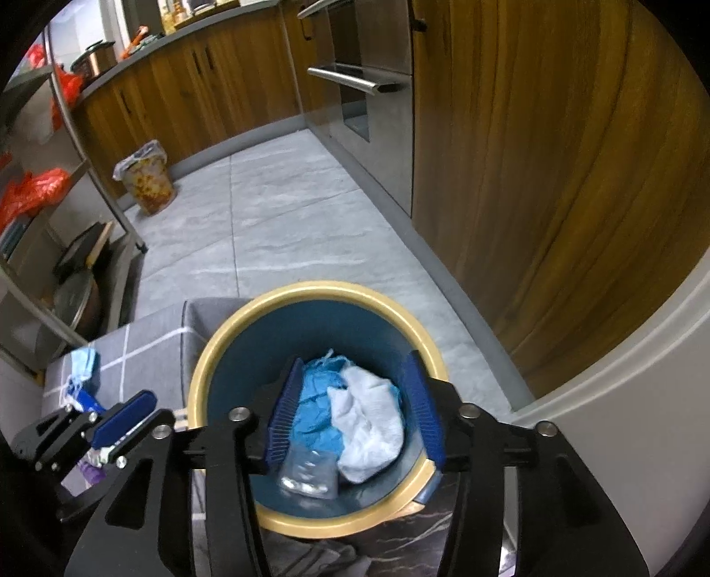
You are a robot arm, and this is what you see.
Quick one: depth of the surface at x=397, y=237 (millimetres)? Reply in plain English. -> The surface at x=397, y=237 sits about 717 mm away.
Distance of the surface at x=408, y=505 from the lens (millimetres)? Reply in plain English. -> Somewhere near 169 mm.
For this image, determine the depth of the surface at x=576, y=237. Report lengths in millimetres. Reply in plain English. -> Roughly 201 mm.
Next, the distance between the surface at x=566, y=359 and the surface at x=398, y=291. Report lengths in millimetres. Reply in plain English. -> Approximately 401 mm.
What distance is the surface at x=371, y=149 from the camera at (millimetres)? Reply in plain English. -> Looks like 623 mm.
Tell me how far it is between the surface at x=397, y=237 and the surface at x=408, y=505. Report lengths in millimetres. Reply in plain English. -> I get 639 mm.
